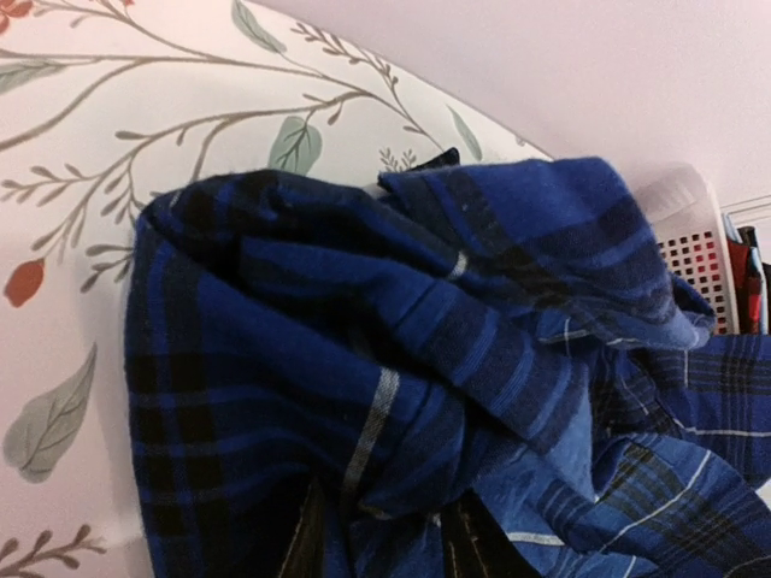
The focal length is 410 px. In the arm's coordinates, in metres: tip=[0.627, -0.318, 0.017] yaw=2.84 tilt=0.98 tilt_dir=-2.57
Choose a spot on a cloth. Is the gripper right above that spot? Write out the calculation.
Cloth: pixel (477, 328)
Going straight down, the gripper lands at: (382, 491)
Offset right in the picture ≈ -0.003 m
Offset up in the picture ≈ 0.039 m
Picture right, in the arm's axes = (cos(yaw), sin(yaw)) = (cos(2.84), sin(2.84)) = (-0.955, 0.297)
Picture up, in the arm's axes = (-sin(yaw), cos(yaw)) = (-0.297, -0.955)
Move = offset right × picture right + offset up × picture up = -0.003 × (-0.955, 0.297) + 0.039 × (-0.297, -0.955) = (-0.009, -0.038) m
New position = tip + move = (0.627, -0.318) + (-0.009, -0.038) = (0.618, -0.356) m
Distance to move = √((-0.009)² + (-0.038)²) = 0.039 m
Lined up (within 0.02 m)? 0.039 ≥ 0.02, so no
